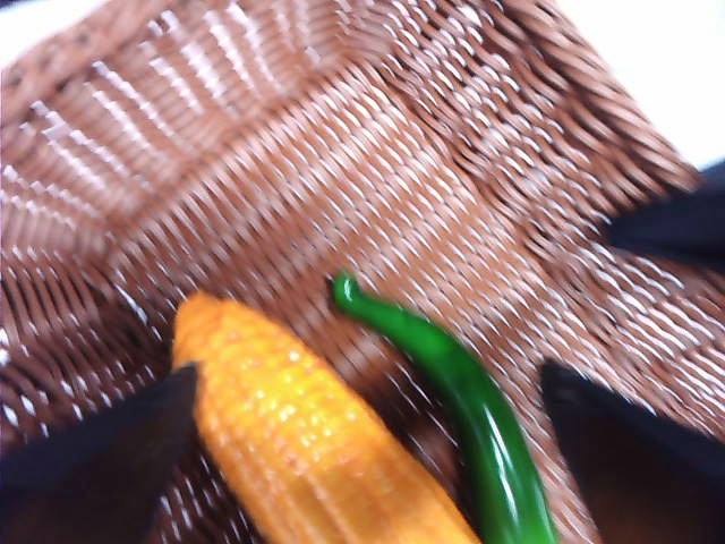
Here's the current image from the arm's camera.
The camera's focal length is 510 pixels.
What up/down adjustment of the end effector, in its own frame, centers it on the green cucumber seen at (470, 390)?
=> down by 0.030 m
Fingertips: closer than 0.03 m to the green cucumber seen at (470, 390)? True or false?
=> false
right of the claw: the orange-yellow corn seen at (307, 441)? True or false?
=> false
